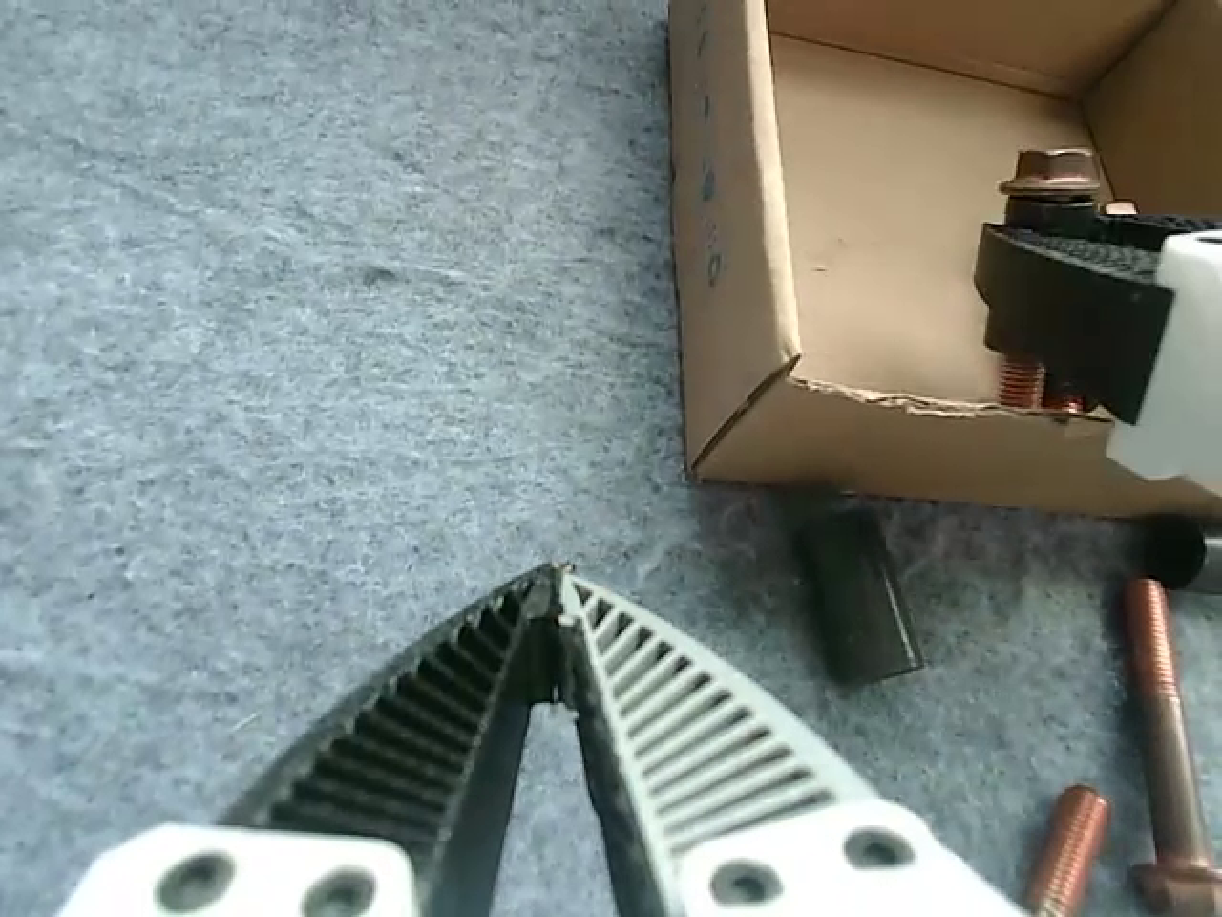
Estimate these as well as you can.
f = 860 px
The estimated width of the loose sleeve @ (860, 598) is 0.7in.
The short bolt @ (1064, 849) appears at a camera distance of 6.9in.
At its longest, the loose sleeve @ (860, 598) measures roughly 1.5in.
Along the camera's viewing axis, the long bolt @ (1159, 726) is 7.5in out.
